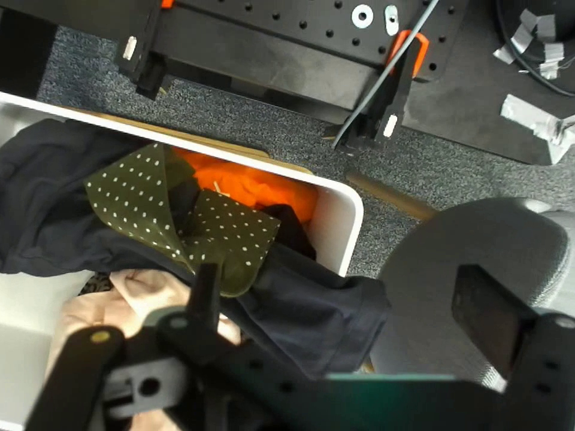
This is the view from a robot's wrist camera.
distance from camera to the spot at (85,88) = 113.0cm.
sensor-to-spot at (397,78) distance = 39.4cm.
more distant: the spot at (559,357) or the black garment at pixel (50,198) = The black garment at pixel (50,198).
